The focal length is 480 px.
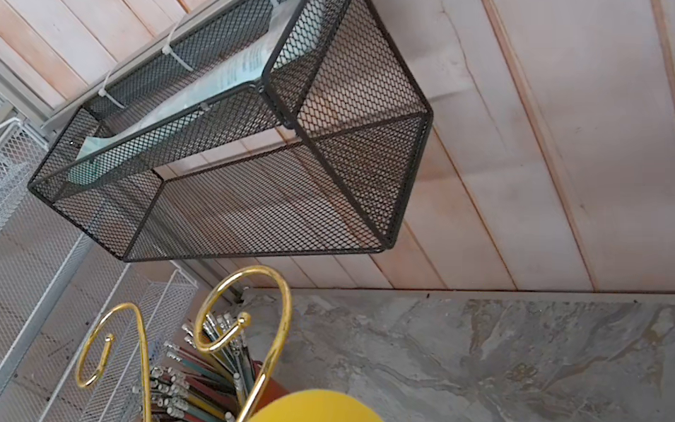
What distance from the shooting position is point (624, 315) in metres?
0.481

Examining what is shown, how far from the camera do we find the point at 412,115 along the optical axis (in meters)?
0.365

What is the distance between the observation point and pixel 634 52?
35.6 cm

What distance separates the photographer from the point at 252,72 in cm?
24.2

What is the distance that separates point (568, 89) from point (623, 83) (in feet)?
0.091

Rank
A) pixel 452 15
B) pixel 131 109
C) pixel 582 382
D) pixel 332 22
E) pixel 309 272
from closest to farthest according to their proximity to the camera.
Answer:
pixel 332 22
pixel 452 15
pixel 131 109
pixel 582 382
pixel 309 272

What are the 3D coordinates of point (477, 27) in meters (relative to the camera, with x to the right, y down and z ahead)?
(0.086, -0.115, 0.365)

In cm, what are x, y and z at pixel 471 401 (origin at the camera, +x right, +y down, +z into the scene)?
(11.6, 16.9, 48.9)

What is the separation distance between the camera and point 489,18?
1.176ft

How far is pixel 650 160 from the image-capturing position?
1.345 feet

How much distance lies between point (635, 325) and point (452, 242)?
154mm

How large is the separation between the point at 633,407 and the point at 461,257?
7.09 inches

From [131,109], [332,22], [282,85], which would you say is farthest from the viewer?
[131,109]

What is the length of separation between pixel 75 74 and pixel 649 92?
50.9 cm

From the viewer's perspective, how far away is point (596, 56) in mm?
363

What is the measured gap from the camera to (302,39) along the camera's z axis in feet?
0.827

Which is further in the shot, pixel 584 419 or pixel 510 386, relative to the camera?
pixel 510 386

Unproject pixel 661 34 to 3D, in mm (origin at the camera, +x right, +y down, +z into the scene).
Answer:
(177, -94, 345)

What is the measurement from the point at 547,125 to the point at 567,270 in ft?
0.552

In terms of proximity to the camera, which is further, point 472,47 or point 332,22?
point 472,47

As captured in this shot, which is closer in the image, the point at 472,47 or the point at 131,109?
the point at 472,47

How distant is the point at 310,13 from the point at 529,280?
1.274 ft

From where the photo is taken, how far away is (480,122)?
42.3 cm
